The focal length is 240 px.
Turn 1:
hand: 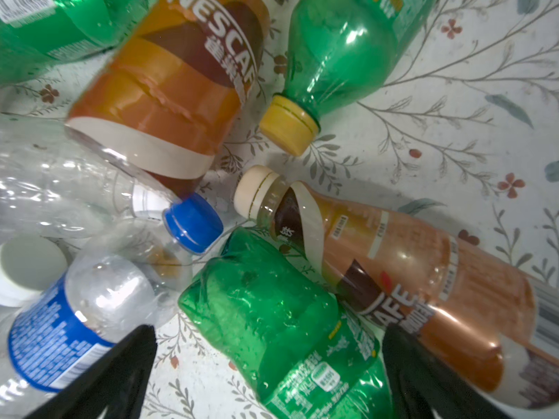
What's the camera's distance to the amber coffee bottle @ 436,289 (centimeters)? Somewhere near 10.3 cm.
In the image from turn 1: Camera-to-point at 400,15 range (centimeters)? Depth: 10.4 cm.
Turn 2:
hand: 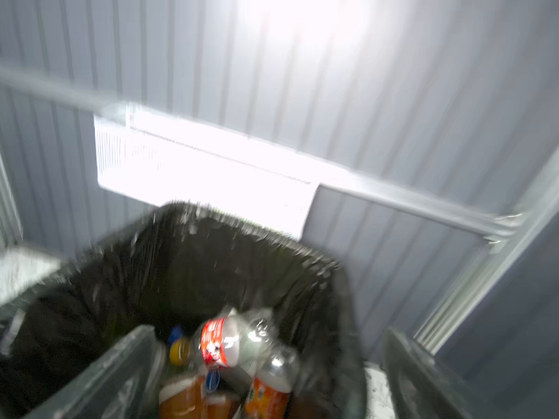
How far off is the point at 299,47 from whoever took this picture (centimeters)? The point at 299,47 sits about 39.6 cm away.
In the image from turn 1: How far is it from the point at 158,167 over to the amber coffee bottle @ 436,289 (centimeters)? roughly 12.4 cm
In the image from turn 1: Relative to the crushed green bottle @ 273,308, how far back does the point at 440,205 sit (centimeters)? Estimated 3.5 cm.
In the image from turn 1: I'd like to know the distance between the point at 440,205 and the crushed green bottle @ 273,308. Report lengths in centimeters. 12.5 cm or so.
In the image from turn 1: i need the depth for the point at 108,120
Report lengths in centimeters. Approximately 8.3 cm.
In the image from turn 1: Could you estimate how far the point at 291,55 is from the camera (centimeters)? Looks like 12.3 cm.
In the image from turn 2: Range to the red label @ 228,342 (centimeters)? Close to 32.0 cm.
